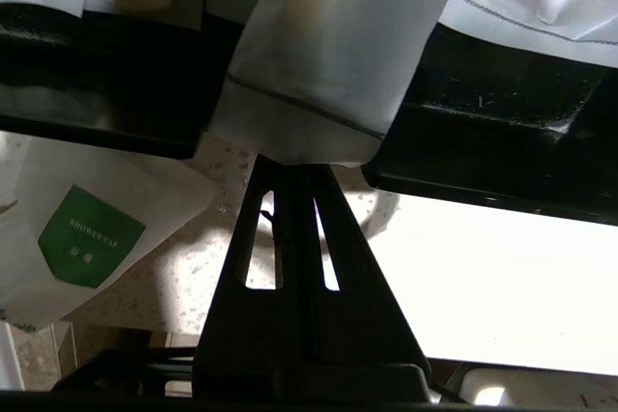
* **true width of the green label at (x=91, y=234) (inches):** 1.1
* **the green label at (x=91, y=234) observed depth (inches):** 5.7
